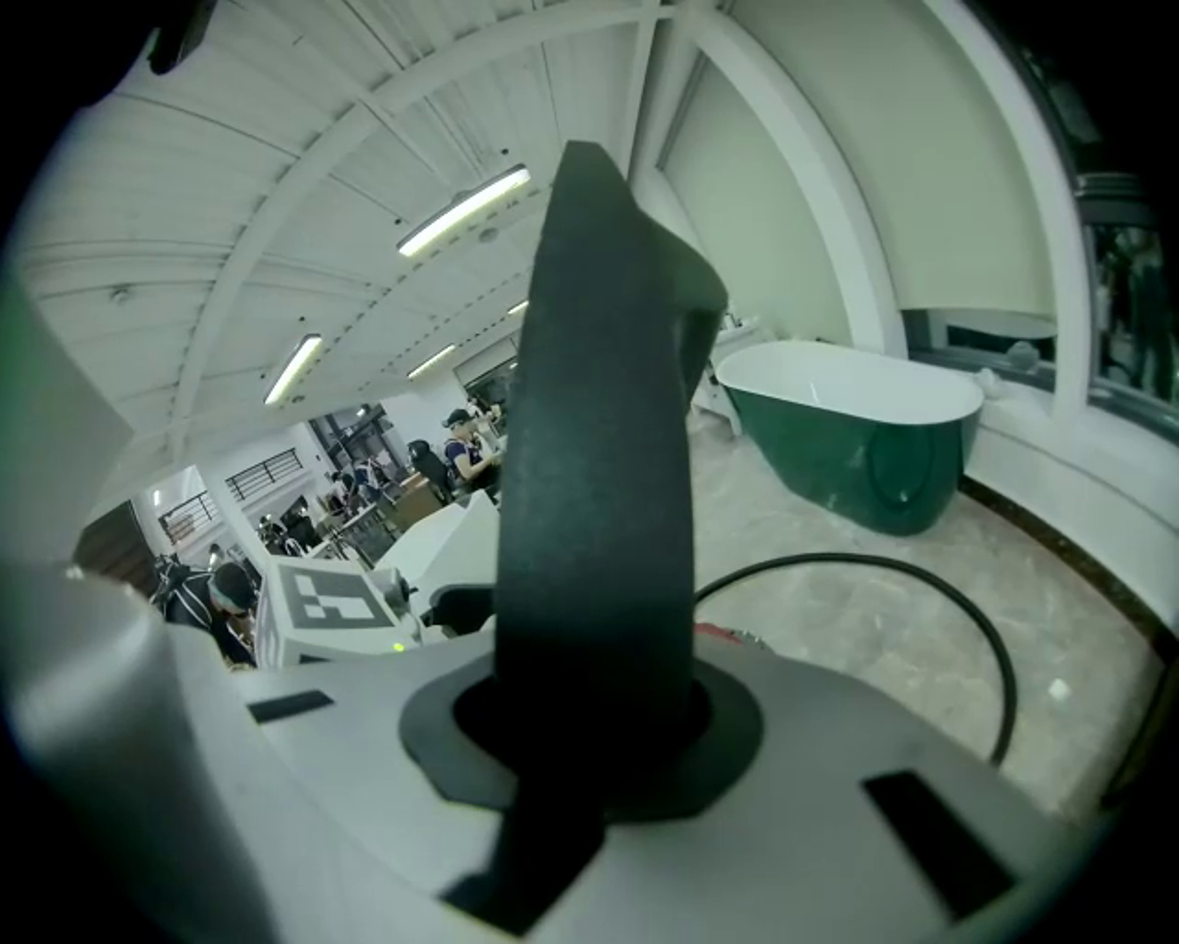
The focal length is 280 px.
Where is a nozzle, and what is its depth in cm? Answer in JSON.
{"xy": [599, 461], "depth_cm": 6.3}
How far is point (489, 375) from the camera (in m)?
5.480
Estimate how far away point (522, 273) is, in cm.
386.7
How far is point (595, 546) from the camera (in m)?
0.062
